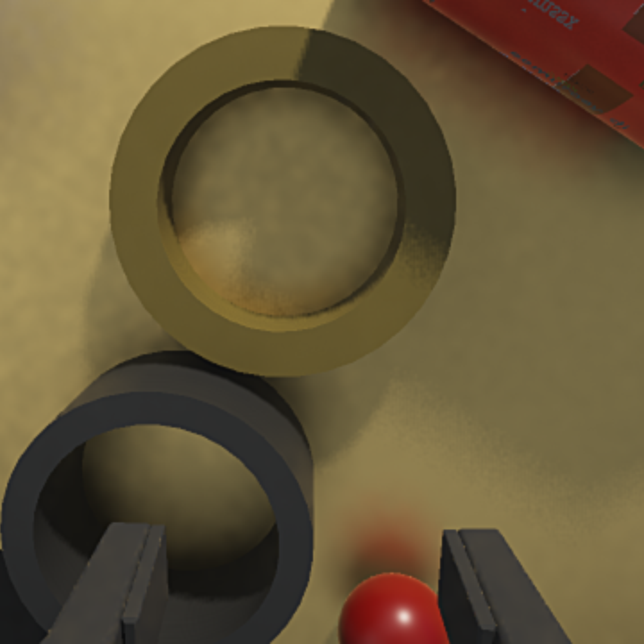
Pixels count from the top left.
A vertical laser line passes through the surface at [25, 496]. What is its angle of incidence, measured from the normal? 1 degree
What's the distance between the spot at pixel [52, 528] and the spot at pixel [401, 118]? 17 centimeters
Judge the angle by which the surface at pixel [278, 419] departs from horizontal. 90 degrees
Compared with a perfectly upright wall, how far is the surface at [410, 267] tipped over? 90 degrees
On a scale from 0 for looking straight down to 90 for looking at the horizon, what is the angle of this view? 12 degrees
